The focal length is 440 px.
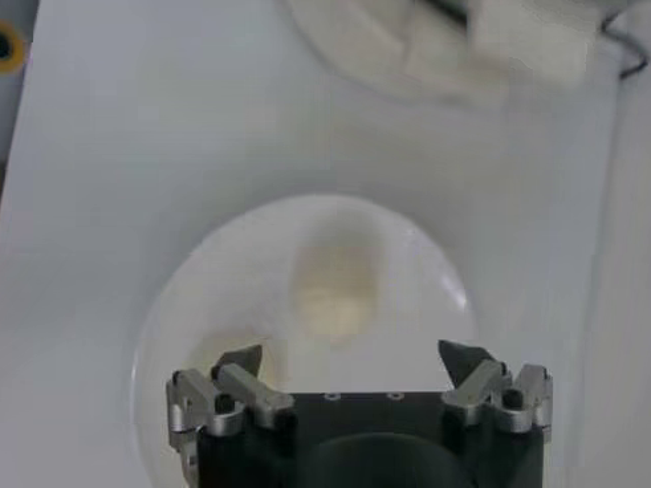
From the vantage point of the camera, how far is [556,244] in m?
0.48

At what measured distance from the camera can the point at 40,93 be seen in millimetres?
327

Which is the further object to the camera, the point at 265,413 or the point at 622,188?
the point at 622,188

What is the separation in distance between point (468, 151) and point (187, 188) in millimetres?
279

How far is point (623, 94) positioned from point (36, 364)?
2.165ft

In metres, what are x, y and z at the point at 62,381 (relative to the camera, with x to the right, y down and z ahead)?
(-0.198, 0.103, 0.328)

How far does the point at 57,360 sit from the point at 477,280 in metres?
0.38

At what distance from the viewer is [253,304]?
1.209 ft

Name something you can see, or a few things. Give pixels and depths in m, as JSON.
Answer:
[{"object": "baozi", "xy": [333, 287], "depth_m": 0.391}]

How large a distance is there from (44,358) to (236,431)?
0.839 ft

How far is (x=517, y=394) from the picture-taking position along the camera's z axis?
0.16 metres

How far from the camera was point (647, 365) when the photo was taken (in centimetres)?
44.1

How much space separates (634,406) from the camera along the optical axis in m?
0.45

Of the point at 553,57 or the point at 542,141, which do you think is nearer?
the point at 553,57

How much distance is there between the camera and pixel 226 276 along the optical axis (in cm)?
35.5

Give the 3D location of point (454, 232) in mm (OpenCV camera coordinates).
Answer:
(131, -11, 442)

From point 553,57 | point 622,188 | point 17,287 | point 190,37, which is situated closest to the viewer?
point 553,57

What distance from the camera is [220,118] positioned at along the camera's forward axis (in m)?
0.37
